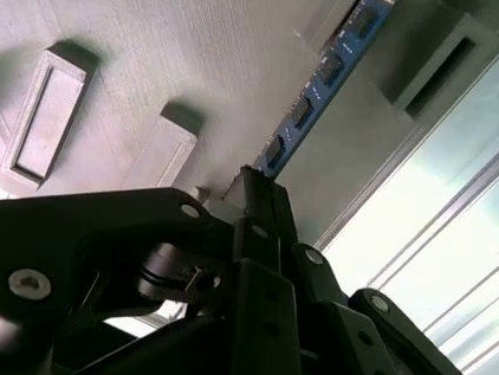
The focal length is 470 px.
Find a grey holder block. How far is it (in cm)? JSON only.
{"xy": [65, 69], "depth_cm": 17.1}
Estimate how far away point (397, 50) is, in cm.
17.1
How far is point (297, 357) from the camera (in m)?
0.082
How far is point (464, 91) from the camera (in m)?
0.185
